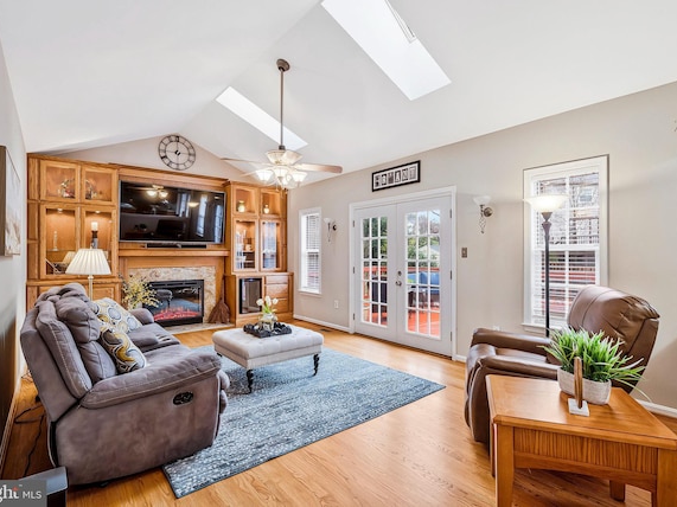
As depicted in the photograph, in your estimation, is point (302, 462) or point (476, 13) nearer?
point (302, 462)

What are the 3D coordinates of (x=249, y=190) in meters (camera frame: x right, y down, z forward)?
(-1.61, -1.15, 6.46)

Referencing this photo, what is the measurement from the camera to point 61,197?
4.71m

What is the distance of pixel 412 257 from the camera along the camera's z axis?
4778mm

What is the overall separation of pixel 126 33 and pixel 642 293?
4.40 m

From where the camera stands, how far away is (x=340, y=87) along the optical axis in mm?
3922

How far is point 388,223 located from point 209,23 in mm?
3194

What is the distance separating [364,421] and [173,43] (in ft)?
10.9

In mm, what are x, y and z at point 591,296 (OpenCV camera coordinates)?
(1813, 311, 2519)

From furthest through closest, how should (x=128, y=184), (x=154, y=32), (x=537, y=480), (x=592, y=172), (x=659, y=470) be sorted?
(x=128, y=184) > (x=592, y=172) > (x=154, y=32) > (x=537, y=480) > (x=659, y=470)

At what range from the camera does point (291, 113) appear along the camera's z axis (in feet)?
15.3

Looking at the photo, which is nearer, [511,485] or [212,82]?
[511,485]

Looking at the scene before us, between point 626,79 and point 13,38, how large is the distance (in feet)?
14.1

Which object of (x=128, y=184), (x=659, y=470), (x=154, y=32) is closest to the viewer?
(x=659, y=470)

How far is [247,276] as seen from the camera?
6182 mm

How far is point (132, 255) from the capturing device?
17.6 ft

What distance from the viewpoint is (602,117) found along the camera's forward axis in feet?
10.2

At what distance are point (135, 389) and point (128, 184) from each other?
4.29m

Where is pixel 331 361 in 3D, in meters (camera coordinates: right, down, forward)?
(-0.08, 1.26, 4.11)

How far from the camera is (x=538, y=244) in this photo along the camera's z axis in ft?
11.7

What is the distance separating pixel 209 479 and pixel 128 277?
14.2 ft

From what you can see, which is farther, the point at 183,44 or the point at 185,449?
the point at 183,44

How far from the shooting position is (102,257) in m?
3.78
